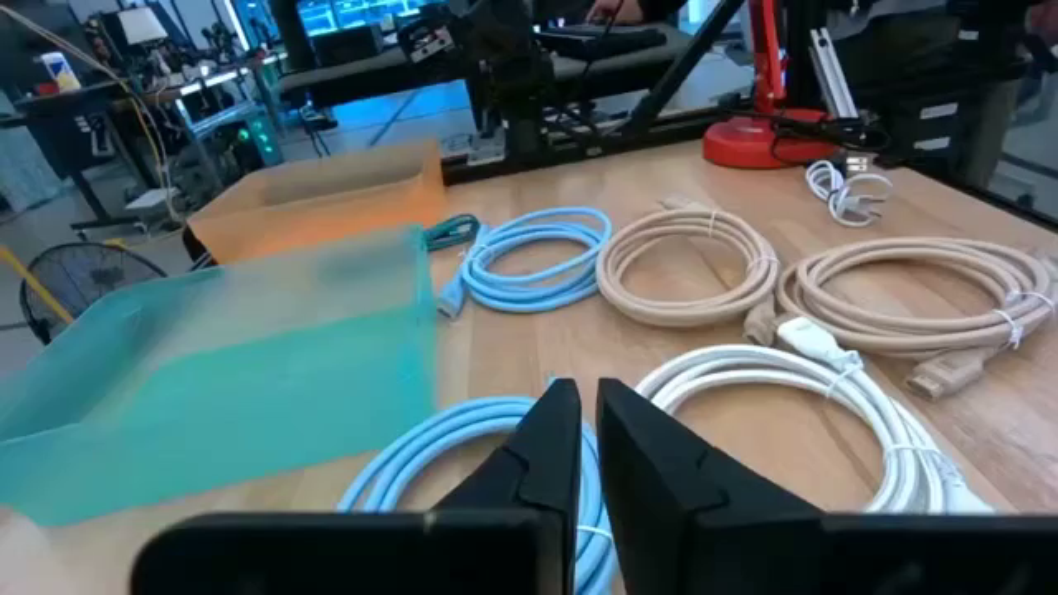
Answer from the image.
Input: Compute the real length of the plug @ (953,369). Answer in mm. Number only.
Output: 42
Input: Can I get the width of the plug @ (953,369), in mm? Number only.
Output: 21
